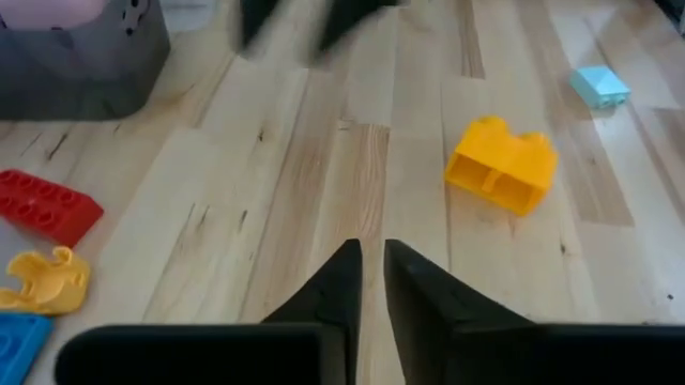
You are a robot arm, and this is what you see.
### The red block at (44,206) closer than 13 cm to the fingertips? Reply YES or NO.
NO

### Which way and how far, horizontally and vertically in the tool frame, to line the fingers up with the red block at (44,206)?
left: 19.5 cm, down: 2.3 cm

